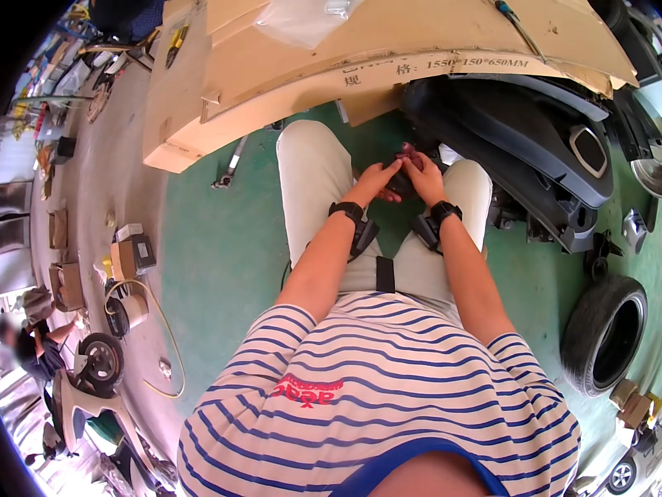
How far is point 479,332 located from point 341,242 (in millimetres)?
244

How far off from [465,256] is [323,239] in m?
0.238

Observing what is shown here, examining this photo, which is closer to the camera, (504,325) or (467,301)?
(504,325)

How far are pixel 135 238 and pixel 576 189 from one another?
173.2 cm

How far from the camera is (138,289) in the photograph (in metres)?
1.122

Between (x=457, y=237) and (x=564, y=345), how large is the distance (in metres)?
1.037

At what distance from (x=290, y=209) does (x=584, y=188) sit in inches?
33.96

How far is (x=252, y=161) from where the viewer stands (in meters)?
0.932

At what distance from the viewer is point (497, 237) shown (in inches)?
30.52

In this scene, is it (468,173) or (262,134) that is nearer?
(468,173)

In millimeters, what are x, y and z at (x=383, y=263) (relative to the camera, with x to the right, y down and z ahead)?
(97, 28, 462)

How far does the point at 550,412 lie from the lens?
0.419 feet

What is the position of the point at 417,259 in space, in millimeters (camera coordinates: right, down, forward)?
(159, 19, 452)

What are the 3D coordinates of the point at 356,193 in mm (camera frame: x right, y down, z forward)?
(45, -101, 465)

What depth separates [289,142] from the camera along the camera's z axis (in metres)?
0.472

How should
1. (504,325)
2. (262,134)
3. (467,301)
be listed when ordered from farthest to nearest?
1. (262,134)
2. (467,301)
3. (504,325)

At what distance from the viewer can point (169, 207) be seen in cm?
99.1

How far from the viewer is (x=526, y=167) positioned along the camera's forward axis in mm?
593

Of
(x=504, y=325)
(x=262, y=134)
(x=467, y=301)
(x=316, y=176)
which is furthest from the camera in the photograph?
(x=262, y=134)

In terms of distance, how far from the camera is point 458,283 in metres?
0.381

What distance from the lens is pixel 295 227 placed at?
0.486 metres

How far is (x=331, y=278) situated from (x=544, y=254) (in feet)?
3.202
